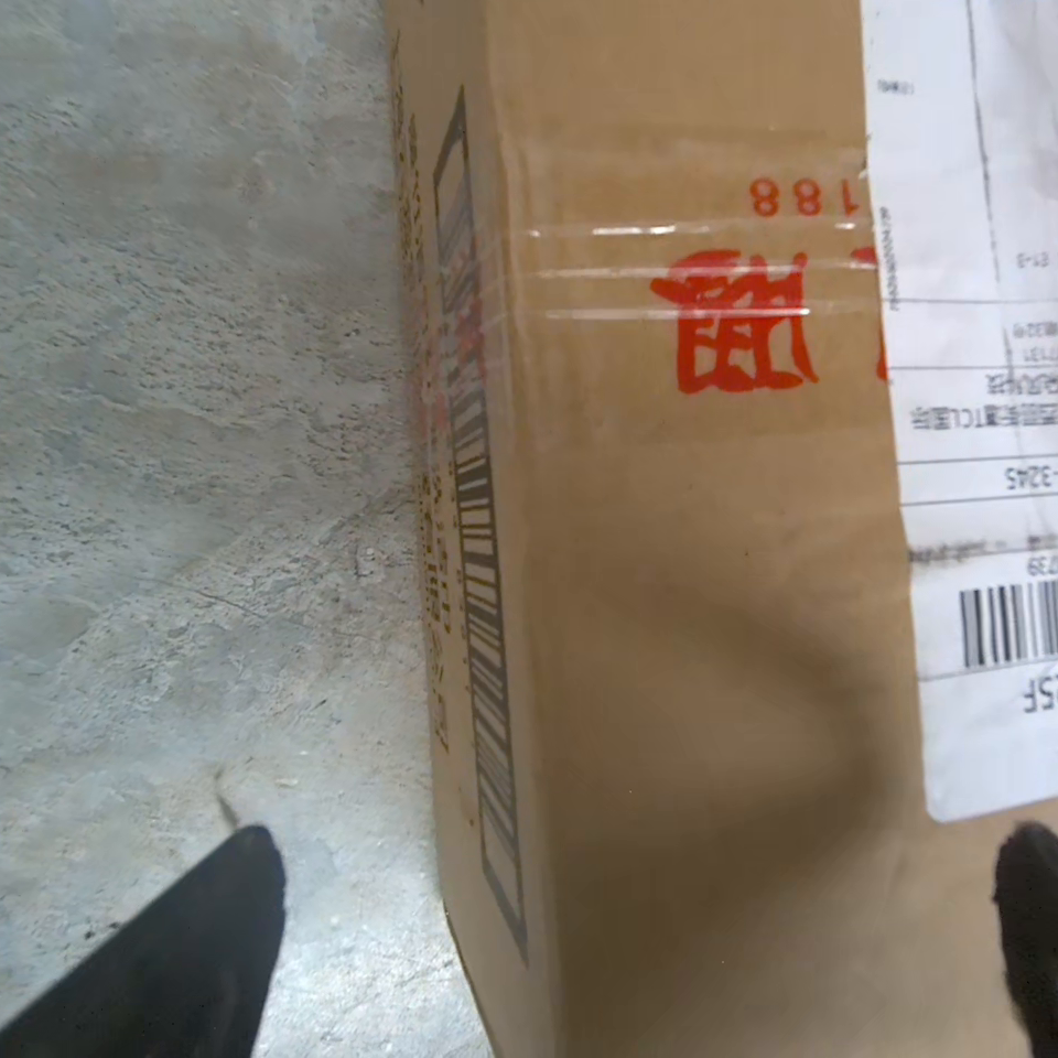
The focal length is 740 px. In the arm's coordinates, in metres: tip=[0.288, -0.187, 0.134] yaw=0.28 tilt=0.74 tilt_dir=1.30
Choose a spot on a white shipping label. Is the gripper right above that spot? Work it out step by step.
White shipping label: at (1029, 605)
Where the gripper would land: (627, 866)
Gap right in the image ≈ 0.065 m
Gap up in the image ≈ 0.029 m
Image right, in the arm's axes = (cos(yaw), sin(yaw)) = (cos(0.28), sin(0.28)) = (0.961, 0.276)
Image up, in the arm's axes = (-sin(yaw), cos(yaw)) = (-0.276, 0.961)
Move = gap right × image right + gap up × image up = 0.065 × (0.961, 0.276) + 0.029 × (-0.276, 0.961) = (0.054, 0.046) m
Goal = tip + move = (0.288, -0.187) + (0.054, 0.046) = (0.342, -0.141) m
Length of the move = √(0.054² + 0.046²) = 0.071 m
Lined up (within 0.02 m)? 0.071 ≥ 0.02, so no
